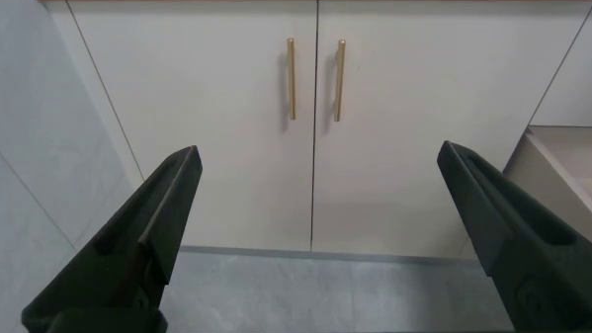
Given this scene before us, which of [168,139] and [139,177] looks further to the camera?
[139,177]

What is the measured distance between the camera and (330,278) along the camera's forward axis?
971mm

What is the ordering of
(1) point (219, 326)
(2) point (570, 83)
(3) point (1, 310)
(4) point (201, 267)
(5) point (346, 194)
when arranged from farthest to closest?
1. (4) point (201, 267)
2. (1) point (219, 326)
3. (5) point (346, 194)
4. (2) point (570, 83)
5. (3) point (1, 310)

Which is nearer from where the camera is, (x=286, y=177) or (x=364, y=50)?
(x=364, y=50)

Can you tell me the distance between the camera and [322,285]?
955 millimetres

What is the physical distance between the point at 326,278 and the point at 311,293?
69 mm

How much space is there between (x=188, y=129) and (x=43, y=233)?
30.9 centimetres

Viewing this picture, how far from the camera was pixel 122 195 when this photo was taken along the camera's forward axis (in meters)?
0.74

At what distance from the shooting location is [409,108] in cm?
59.7

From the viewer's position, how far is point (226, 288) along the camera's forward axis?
0.95 m

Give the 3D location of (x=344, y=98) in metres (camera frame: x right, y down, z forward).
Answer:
(0.088, -0.125, 0.594)

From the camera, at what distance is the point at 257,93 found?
0.60 meters

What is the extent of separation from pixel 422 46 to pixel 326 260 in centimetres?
71.0

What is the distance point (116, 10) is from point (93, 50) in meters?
0.10

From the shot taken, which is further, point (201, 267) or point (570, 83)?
point (201, 267)

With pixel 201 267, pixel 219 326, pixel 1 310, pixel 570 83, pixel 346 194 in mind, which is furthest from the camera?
pixel 201 267

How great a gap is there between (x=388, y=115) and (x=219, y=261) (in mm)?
709

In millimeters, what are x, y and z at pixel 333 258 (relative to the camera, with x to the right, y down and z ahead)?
(117, 295, 1012)

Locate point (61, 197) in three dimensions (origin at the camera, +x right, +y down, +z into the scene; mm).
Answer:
(-425, 56, 568)

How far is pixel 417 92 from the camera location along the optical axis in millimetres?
575

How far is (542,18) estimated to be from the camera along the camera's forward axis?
18.90 inches

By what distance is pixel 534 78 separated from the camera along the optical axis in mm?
542

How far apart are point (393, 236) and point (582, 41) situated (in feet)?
1.84
